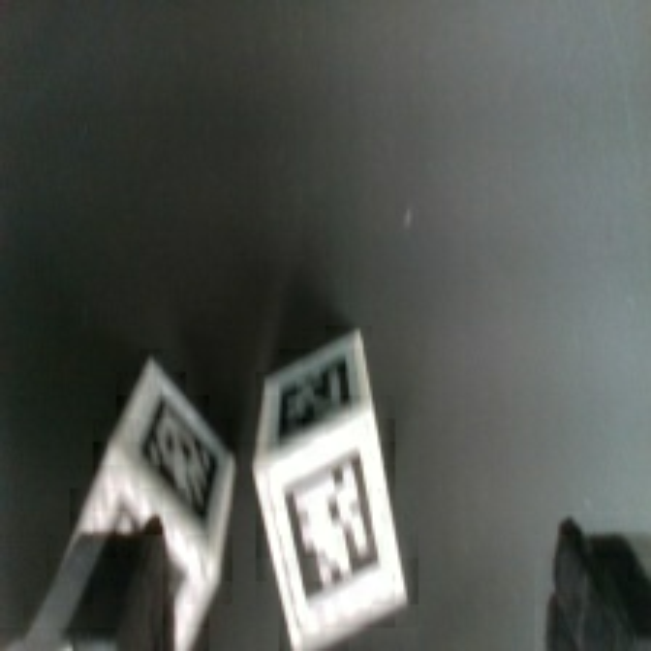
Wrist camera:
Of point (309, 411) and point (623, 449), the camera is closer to point (309, 411).
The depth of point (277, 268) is 135 mm.
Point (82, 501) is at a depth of 145 mm.
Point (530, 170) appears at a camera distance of 134 mm.
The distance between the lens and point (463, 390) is 145 mm.
